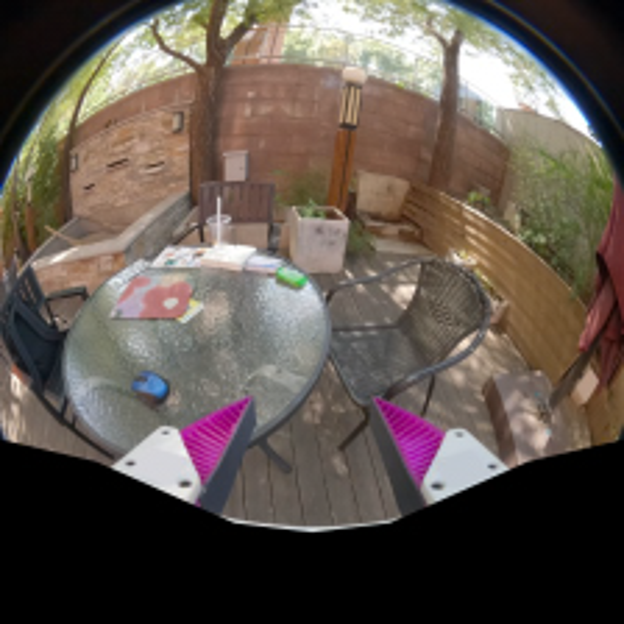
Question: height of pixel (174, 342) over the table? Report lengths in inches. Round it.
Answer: Its height is 0 in.

